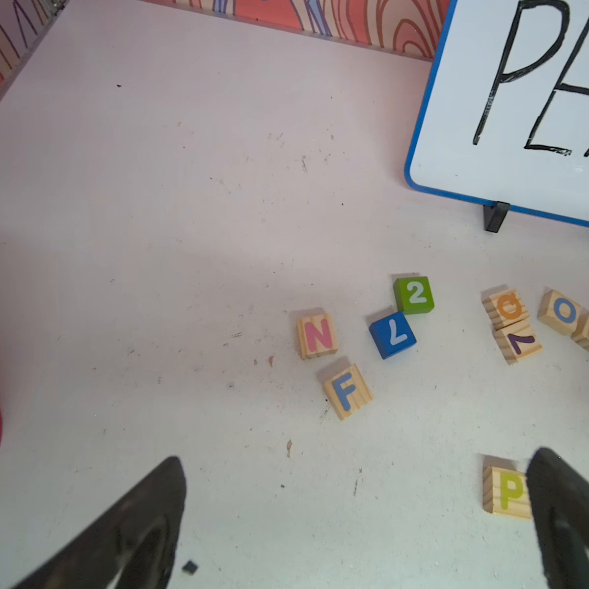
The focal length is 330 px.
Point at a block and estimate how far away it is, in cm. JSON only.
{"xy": [412, 289], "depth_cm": 29.6}
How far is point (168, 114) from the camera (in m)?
0.352
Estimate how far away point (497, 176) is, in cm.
32.6
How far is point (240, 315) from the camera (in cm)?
27.8
